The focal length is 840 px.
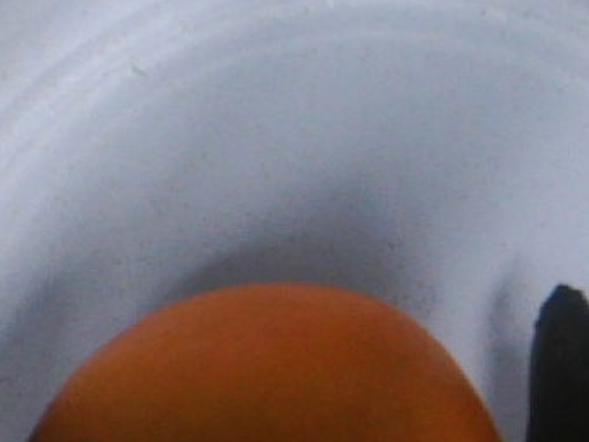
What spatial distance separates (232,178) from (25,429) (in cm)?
6.1

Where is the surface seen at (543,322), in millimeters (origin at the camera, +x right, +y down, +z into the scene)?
(32, 13, 110)

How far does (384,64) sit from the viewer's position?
0.168 meters

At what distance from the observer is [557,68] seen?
6.42 inches

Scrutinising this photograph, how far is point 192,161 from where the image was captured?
170mm

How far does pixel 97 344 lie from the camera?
0.162 metres

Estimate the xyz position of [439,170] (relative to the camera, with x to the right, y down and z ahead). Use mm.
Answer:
(28, -10, 166)

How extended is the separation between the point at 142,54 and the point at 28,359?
0.208 ft

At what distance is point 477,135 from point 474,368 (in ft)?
0.146

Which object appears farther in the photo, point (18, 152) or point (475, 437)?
point (18, 152)

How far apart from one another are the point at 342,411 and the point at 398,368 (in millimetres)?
10

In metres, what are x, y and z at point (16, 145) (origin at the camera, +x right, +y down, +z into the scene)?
(-0.054, -0.015, 0.164)

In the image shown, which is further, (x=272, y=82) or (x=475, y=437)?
(x=272, y=82)

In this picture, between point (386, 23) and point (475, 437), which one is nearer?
point (475, 437)

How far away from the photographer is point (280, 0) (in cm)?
16.9

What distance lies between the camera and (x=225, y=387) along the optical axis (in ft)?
0.333

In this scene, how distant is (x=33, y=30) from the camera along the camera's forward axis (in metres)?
0.160

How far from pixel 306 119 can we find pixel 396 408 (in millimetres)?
80

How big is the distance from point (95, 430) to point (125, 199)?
7.4 centimetres

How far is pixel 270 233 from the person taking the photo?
165 mm

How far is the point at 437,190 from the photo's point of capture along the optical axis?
0.165m
